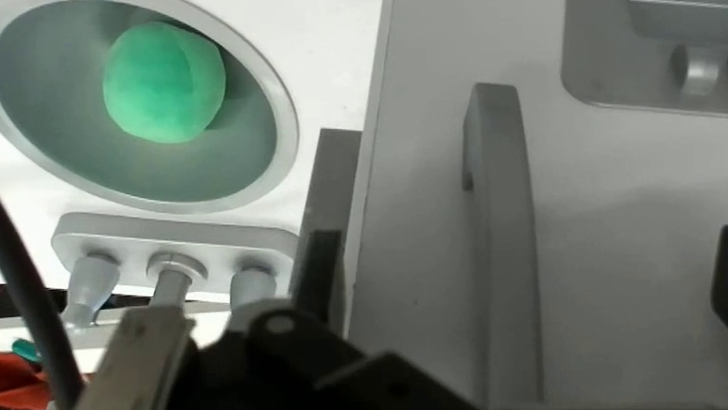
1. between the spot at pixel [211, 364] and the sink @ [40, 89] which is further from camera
The sink @ [40, 89]
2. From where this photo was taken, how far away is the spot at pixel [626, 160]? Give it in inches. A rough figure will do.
~8 inches
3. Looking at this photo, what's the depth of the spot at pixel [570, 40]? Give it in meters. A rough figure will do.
~0.23 meters
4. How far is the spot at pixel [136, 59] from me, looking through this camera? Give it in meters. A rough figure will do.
~0.36 meters
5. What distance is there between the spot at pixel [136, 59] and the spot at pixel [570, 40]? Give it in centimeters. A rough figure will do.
~23 centimeters
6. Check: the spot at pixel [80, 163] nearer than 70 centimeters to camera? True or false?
True
